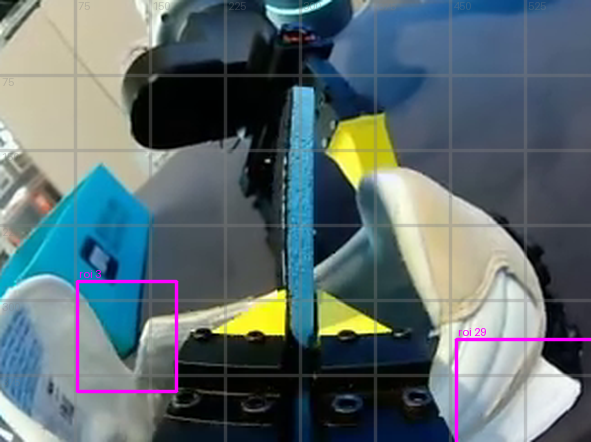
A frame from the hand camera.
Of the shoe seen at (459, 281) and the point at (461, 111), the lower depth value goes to the shoe seen at (459, 281).
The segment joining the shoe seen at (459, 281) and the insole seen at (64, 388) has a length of 13.2 centimeters.
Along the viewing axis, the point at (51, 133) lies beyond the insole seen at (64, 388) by 208.8 centimeters.
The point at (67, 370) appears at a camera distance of 11.4 centimeters.
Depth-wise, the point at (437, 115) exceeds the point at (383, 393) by 25.1 centimeters.
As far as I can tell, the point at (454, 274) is 8.9 centimeters from the camera.
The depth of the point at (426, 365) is 8.0 centimeters.
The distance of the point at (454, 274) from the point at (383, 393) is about 3.4 centimeters.
